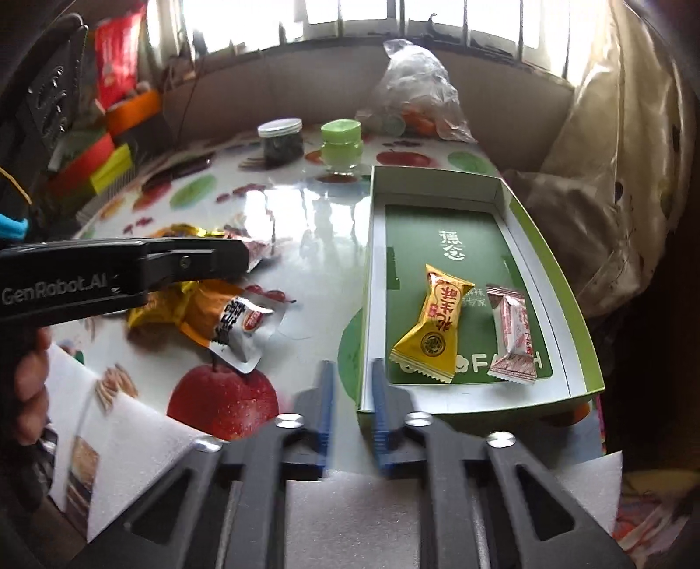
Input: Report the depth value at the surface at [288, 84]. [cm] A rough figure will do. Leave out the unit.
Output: 48
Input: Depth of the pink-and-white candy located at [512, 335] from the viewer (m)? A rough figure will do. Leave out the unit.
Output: 0.14
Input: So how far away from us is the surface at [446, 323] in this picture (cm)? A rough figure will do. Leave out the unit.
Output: 15
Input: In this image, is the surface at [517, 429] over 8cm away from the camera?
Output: yep
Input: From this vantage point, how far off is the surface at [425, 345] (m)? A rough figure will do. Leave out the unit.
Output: 0.15
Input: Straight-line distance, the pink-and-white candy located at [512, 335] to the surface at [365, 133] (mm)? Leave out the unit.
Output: 471
